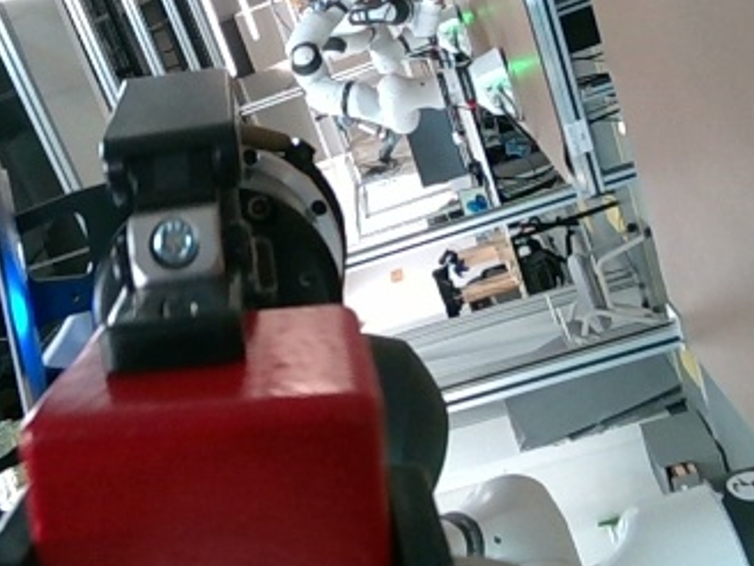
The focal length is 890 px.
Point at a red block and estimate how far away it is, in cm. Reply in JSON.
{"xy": [208, 502], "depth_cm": 12.4}
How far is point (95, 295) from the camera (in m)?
0.295
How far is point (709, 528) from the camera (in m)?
0.797
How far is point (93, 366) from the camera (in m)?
0.146
